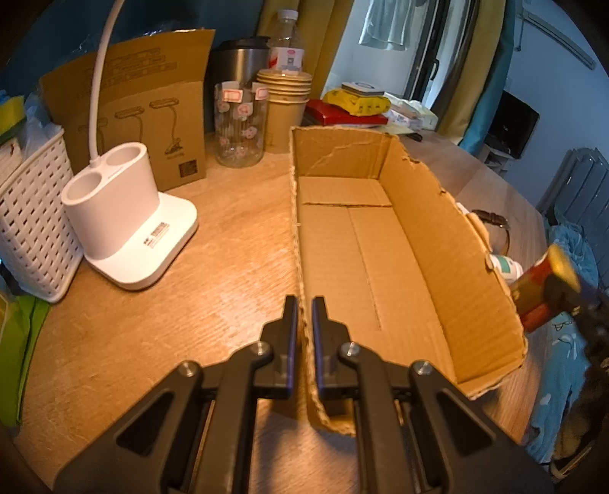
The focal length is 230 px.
Q: Check if the spot at (241, 69) is closer to camera than the spot at (484, 218). Format: JSON
A: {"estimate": false}
Q: Could you estimate how far the spot at (416, 65) is from the camera, in centimeters? Format: JSON
A: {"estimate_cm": 78.0}
Q: How much distance separates the camera from the spot at (174, 336), in centimeters? Format: JSON
A: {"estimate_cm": 13.3}
